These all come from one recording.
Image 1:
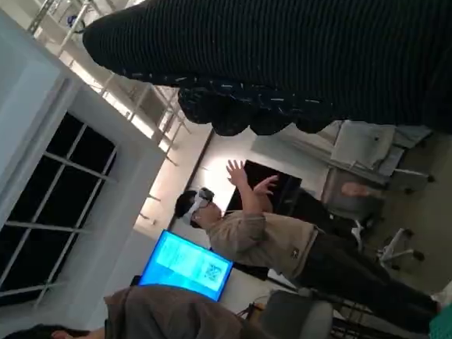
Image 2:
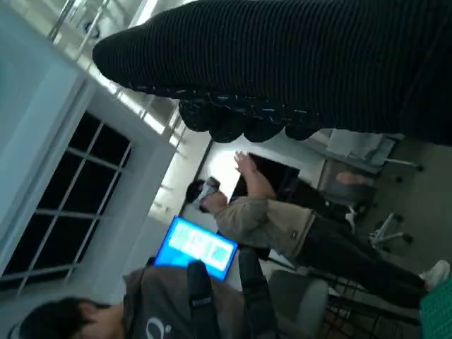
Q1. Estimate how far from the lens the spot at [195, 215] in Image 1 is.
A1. It's about 5.2 feet away.

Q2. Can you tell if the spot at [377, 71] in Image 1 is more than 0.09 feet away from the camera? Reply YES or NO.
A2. YES

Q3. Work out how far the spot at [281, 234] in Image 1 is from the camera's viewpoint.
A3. 4.5 feet from the camera.

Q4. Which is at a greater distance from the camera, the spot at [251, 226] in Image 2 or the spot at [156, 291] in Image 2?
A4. It would be the spot at [251, 226] in Image 2.

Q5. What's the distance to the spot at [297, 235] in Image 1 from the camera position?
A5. That's 4.4 feet.

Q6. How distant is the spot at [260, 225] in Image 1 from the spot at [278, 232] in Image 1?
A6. Looks like 0.3 feet.

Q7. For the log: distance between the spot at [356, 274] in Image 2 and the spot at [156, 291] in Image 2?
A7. About 3.0 feet apart.

